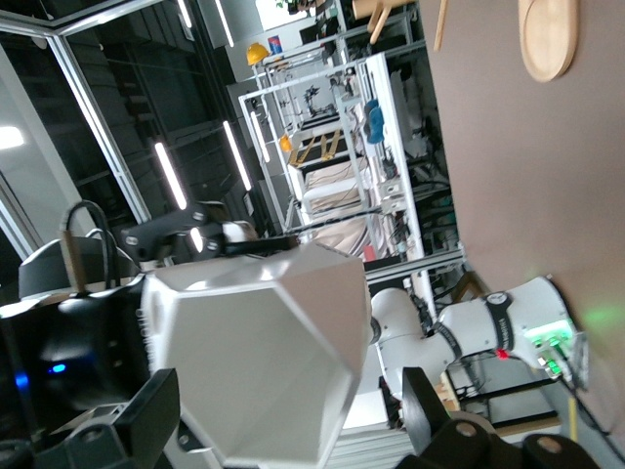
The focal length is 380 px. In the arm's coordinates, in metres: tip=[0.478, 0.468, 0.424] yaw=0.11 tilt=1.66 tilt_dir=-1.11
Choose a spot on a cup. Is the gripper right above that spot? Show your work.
Cup: pixel (254, 361)
Where the gripper would land: (341, 362)
Offset right in the picture ≈ 0.002 m
Offset up in the picture ≈ -0.015 m
Picture right, in the arm's axes = (cos(yaw), sin(yaw)) = (cos(0.11), sin(0.11)) = (0.994, 0.110)
Picture up, in the arm's axes = (-sin(yaw), cos(yaw)) = (-0.110, 0.994)
Move = offset right · picture right + offset up · picture up = 0.002 · (0.994, 0.110) + (-0.015) · (-0.110, 0.994) = (0.004, -0.015) m
Target = tip + move = (0.478, 0.468) + (0.004, -0.015) = (0.482, 0.453) m
Distance to move = √(0.004² + (-0.015)²) = 0.016 m
Lined up (within 0.02 m)? 0.016 < 0.02, so yes
